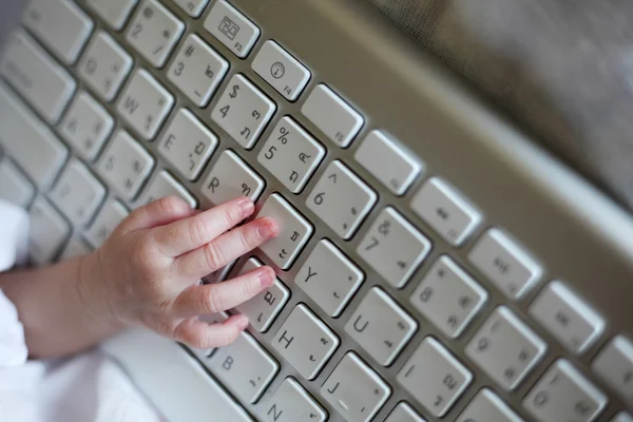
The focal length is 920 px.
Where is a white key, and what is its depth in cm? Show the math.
Pixel: (505, 348)
Opposite edges: (488, 317), (523, 378)
Span in pixels = sqrt((523 - 488)^2 + (378 - 317)^2) = 70 px
Actual span: about 1.7 cm
Distance = focal length * actual span / span in pixels = 920 * 1.7 / 70 = 22.3 cm
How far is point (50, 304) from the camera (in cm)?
28.6
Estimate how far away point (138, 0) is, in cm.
25.3
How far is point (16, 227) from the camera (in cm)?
28.3
